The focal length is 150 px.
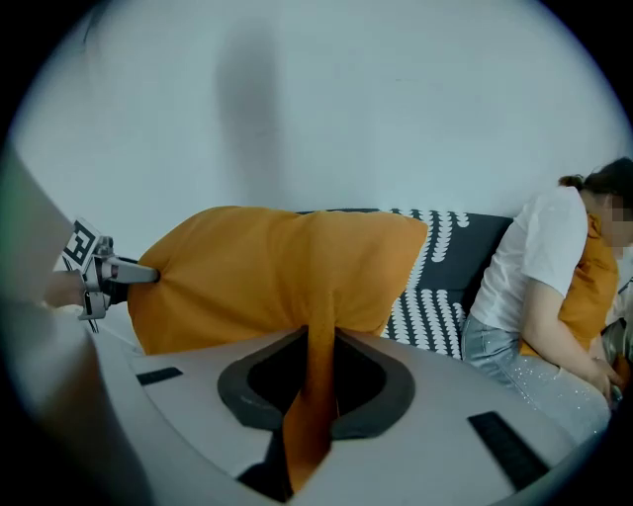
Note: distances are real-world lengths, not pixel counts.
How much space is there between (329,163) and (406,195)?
0.262 metres

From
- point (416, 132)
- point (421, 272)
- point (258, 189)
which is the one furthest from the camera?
point (258, 189)

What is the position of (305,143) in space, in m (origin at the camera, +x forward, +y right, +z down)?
(0.391, -0.042, -0.328)

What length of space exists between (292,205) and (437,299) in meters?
0.684

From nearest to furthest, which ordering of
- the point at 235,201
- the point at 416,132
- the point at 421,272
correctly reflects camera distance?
the point at 416,132 → the point at 421,272 → the point at 235,201

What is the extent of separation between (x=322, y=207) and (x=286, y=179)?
0.541 ft

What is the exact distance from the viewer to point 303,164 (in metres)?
0.440

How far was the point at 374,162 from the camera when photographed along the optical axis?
383mm

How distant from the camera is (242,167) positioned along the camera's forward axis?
488mm

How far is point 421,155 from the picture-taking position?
32.5 centimetres

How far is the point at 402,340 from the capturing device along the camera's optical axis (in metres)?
0.413

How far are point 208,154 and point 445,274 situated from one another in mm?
1033

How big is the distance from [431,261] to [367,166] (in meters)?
0.379

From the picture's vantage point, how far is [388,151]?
0.350 metres

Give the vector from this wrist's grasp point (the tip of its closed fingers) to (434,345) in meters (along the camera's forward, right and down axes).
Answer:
(0.265, 0.389, 0.255)

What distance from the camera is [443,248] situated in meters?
0.410

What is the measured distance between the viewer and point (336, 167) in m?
0.423

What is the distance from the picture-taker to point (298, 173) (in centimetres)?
46.5

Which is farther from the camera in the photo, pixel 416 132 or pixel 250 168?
pixel 250 168

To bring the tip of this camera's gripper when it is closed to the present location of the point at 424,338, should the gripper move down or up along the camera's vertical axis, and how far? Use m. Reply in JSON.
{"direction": "down", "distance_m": 0.236}

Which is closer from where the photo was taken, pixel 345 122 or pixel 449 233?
pixel 345 122

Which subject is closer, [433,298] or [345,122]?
[345,122]

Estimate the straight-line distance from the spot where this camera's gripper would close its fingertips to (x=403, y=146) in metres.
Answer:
0.473

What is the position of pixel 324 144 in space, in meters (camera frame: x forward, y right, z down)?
(0.382, 0.018, -0.316)

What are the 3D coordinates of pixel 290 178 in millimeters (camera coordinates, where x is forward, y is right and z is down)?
(484, -100, -259)

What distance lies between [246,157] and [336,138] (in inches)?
12.87

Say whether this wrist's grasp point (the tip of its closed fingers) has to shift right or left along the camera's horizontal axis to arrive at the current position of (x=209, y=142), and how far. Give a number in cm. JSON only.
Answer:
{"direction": "left", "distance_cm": 42.2}
